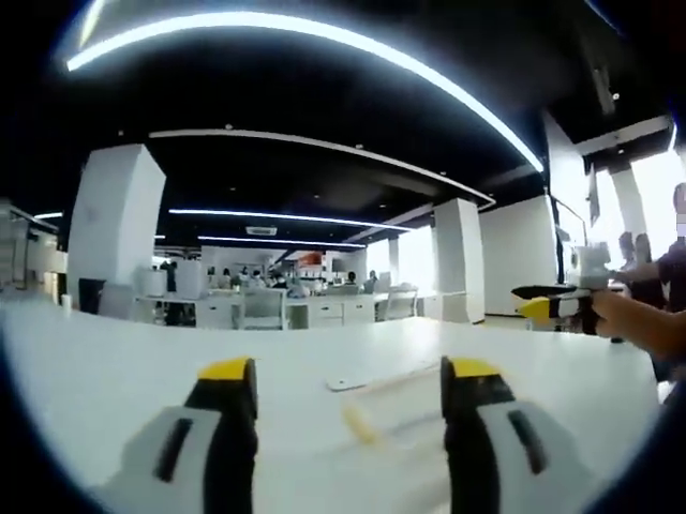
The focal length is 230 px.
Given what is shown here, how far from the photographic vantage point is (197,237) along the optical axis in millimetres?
5104

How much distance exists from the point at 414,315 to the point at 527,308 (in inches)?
106.33

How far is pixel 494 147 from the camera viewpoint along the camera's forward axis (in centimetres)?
262.4

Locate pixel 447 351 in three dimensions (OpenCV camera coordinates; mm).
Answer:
(294, 280, 570)

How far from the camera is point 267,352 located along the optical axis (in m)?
0.595

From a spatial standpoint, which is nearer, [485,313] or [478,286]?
[478,286]

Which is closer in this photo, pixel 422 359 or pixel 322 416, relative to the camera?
pixel 322 416

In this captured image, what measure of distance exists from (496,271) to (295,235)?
4911mm

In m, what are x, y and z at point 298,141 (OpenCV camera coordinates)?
(-0.640, -1.508, 2.671)

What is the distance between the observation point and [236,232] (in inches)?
202.65

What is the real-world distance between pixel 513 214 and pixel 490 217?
0.677 metres

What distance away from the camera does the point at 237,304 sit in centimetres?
203.0

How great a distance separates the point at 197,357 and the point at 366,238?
5.448 meters

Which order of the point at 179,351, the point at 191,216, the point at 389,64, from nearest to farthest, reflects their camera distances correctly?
the point at 179,351, the point at 389,64, the point at 191,216

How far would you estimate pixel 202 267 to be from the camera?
2.075 metres

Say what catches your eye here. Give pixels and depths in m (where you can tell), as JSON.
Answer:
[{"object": "white table", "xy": [97, 376]}, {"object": "yellow latch", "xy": [360, 424], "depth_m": 0.262}, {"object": "white power strip", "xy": [372, 381], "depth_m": 0.418}]

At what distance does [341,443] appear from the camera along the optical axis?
0.703 ft

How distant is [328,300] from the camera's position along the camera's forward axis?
248.6cm
